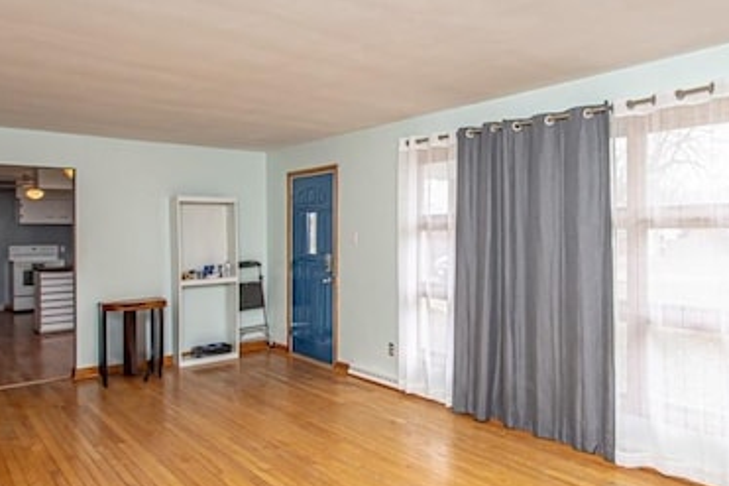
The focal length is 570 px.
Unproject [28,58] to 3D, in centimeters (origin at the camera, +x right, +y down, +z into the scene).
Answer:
(-184, -104, 349)

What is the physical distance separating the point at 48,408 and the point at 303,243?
276cm

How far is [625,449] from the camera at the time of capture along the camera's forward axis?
328 cm

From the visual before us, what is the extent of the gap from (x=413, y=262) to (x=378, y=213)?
771 mm

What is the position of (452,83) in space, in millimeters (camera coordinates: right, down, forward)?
(618, -1091, 3800)

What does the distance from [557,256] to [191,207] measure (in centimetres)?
471

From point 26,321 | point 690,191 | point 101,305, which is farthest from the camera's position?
point 26,321

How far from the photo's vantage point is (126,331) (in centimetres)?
621

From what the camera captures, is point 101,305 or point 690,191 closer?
point 690,191

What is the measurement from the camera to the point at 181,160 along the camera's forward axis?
22.2 feet

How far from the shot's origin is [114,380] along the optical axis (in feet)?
20.0

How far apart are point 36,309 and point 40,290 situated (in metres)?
0.42

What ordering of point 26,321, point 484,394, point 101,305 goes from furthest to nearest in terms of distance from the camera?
point 26,321 → point 101,305 → point 484,394

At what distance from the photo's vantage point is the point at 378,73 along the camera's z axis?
11.8 ft

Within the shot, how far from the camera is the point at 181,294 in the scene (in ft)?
22.1

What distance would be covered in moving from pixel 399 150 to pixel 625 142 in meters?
2.24

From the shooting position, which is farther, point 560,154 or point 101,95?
point 101,95

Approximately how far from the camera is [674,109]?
2979mm

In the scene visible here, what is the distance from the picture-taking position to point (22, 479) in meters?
3.71

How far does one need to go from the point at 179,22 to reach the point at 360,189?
9.98 ft

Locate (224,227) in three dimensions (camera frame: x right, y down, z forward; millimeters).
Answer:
(-1620, -202, 7209)

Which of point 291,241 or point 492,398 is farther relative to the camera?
point 291,241

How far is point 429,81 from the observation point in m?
3.76
